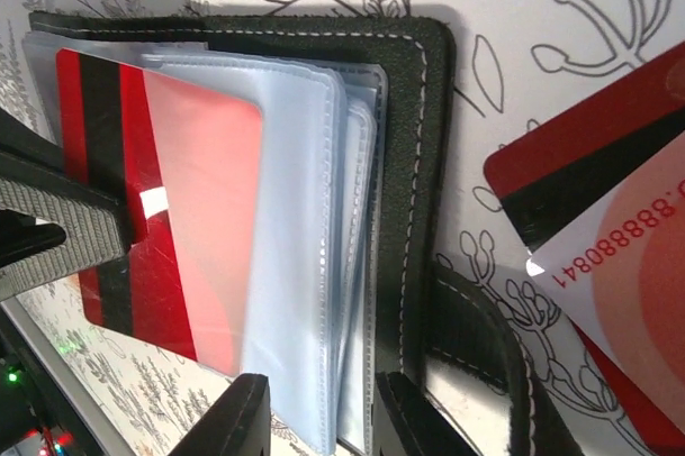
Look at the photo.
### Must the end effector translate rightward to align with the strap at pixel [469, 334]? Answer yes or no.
yes

